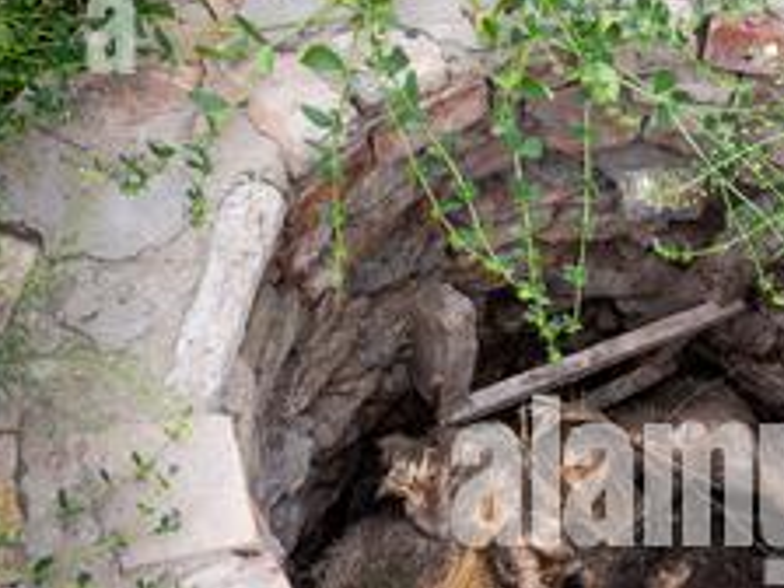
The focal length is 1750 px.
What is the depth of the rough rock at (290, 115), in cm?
316.2
